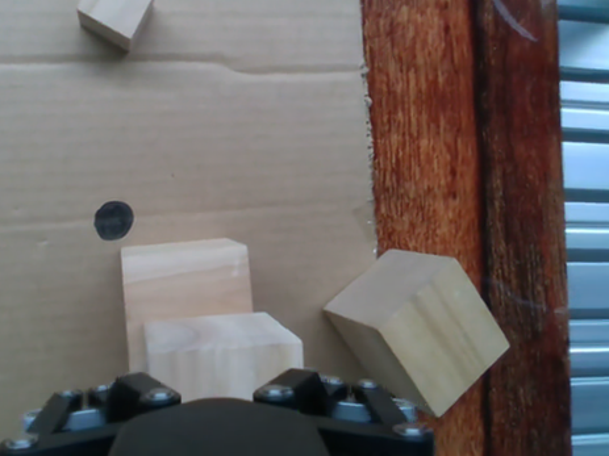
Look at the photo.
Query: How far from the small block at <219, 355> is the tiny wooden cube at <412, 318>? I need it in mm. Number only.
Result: 125
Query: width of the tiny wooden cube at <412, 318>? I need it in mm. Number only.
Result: 80
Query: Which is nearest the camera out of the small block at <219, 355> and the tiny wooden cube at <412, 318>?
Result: small block
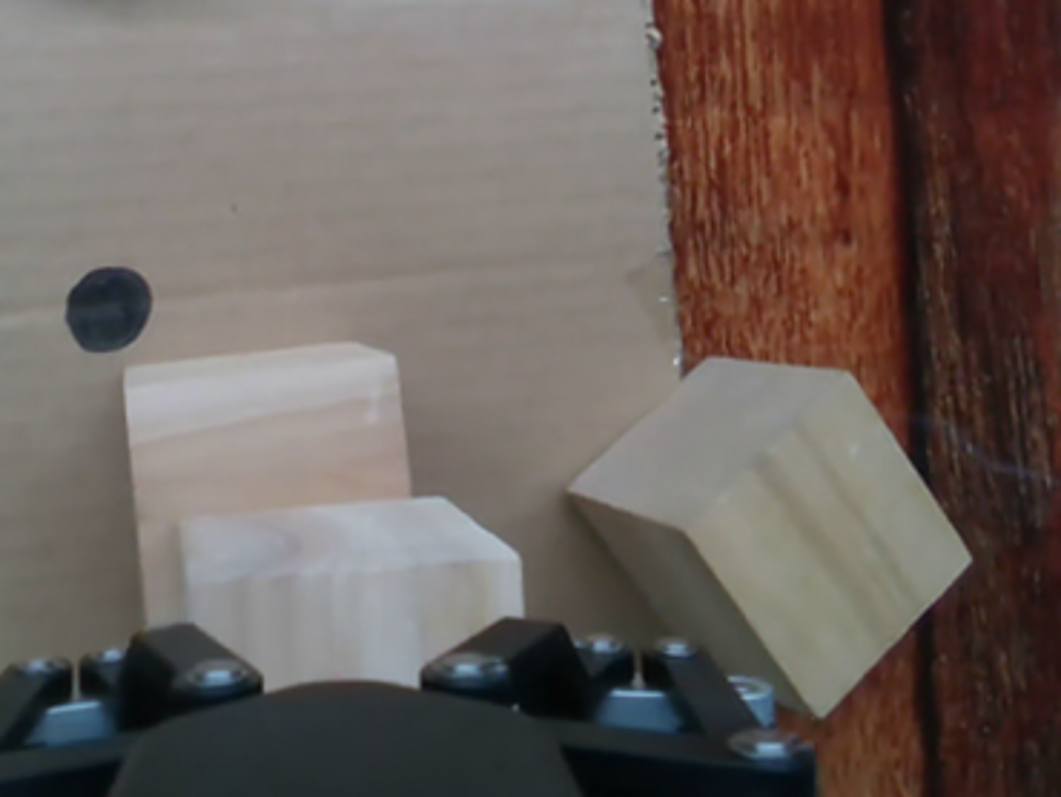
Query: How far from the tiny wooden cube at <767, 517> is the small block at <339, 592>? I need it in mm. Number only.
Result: 128
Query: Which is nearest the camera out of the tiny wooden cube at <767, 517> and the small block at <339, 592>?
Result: small block
